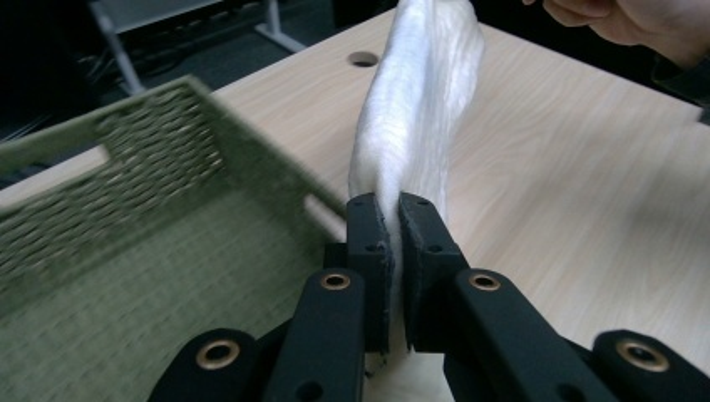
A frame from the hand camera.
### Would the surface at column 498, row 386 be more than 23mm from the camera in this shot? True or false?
true

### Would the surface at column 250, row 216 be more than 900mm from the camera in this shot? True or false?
false

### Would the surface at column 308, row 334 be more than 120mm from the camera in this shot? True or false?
false

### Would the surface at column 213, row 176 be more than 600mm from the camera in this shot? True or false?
false

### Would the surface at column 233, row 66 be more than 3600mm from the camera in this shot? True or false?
false

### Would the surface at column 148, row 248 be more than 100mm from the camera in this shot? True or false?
true

